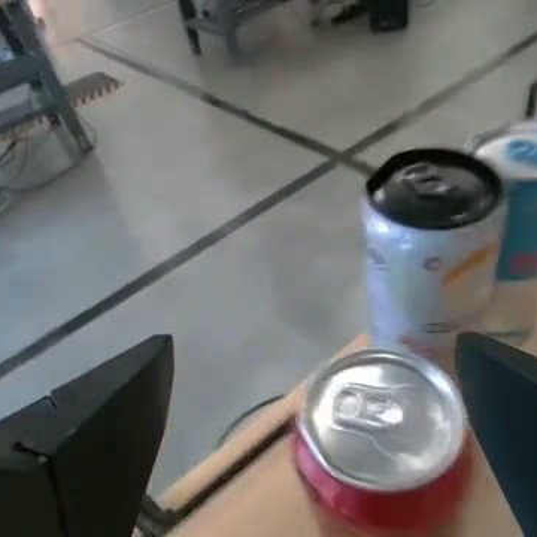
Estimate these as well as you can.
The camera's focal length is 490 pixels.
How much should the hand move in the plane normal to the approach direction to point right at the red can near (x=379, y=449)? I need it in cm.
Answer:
2.3cm to the right / 5.0cm down.
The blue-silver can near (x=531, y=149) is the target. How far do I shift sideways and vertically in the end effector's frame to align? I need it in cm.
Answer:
11.5cm to the right / 3.2cm up.
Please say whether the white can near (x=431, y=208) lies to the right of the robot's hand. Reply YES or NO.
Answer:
YES.
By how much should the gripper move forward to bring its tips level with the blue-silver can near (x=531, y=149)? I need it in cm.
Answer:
14.5cm.
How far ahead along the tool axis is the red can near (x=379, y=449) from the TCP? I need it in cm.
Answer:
2.8cm.
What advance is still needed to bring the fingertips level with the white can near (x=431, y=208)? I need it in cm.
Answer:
8.8cm.
